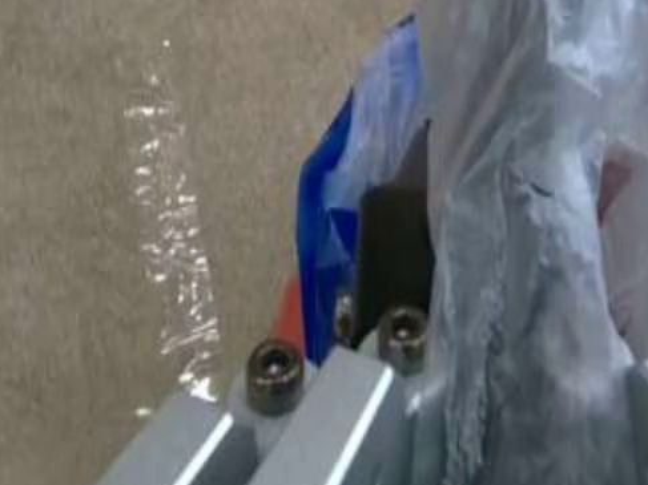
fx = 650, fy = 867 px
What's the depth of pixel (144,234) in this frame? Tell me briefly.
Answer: It's roughly 45.8 cm from the lens.
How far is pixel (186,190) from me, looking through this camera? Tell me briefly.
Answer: Approximately 47.6 cm.
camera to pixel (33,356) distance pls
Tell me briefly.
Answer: 41.8 cm from the camera.
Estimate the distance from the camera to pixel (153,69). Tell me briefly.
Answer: About 49.5 cm from the camera.
